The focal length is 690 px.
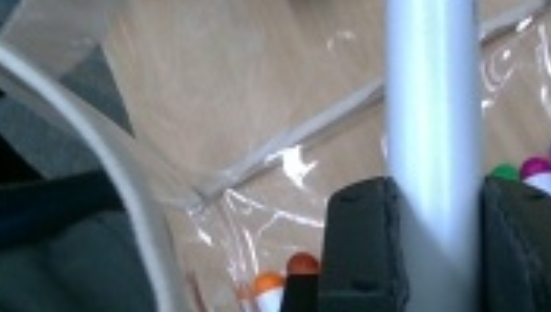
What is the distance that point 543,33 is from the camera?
1.057ft

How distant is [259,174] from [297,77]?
0.178 feet

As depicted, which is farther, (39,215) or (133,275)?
(39,215)

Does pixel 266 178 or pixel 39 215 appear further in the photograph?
pixel 39 215

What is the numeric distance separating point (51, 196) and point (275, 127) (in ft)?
0.665

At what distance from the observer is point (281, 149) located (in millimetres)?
343

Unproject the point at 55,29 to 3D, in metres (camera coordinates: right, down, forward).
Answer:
(-0.059, -0.034, 0.198)

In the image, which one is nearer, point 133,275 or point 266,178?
point 266,178

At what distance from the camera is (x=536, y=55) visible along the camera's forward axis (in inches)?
12.60

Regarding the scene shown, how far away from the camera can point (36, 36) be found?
0.639ft

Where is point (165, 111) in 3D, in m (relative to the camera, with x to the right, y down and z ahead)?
(-0.056, -0.023, 0.374)

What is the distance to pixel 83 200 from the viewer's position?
49.3 centimetres

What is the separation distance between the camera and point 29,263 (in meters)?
0.436

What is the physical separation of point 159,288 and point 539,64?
0.254m

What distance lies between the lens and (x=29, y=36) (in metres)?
0.193

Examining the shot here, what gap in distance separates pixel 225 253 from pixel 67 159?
938 mm

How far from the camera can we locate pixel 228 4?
38.1 centimetres
